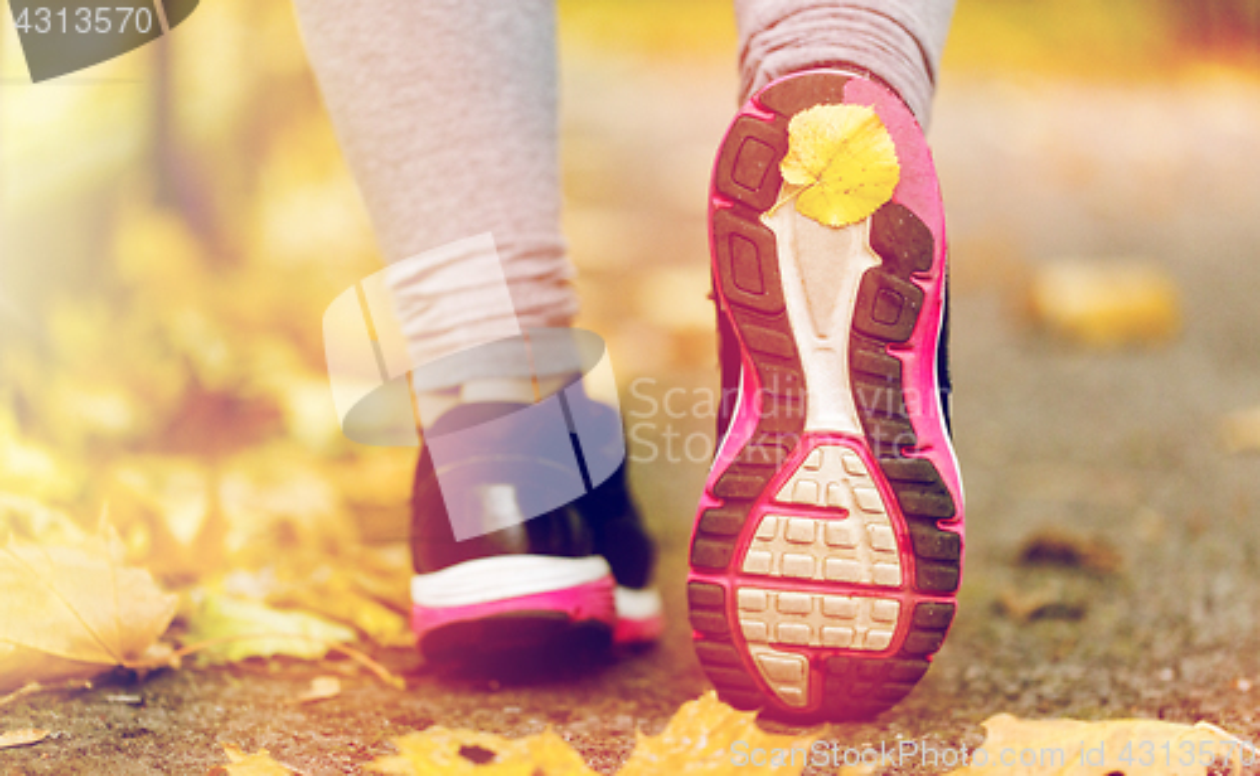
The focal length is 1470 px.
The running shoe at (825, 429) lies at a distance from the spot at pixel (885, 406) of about 24 mm.
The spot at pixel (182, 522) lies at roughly 720 mm from the camera.
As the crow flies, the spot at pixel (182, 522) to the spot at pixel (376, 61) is 260 mm.
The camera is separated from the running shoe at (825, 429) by 548 mm.
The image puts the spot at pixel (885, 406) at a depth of 549 mm.
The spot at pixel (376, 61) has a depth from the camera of 600 mm.
